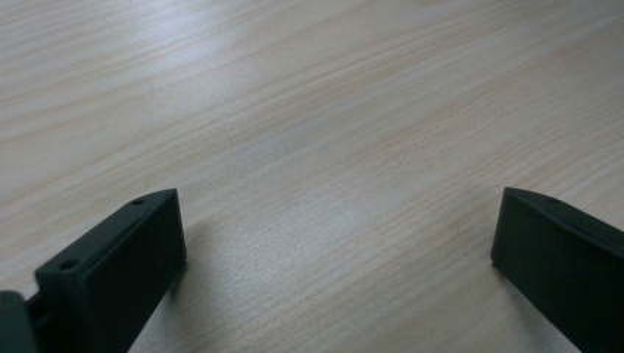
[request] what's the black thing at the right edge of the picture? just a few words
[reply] a gripper finger
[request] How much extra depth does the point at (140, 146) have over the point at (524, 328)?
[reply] 27 mm.
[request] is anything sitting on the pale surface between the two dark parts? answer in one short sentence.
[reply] no, nothing is sitting on the pale surface between them.
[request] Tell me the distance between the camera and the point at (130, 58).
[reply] 137 mm.
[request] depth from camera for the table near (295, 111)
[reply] 124 mm.
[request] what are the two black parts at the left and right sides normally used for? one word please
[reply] gripping
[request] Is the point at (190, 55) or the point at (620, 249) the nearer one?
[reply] The point at (620, 249).
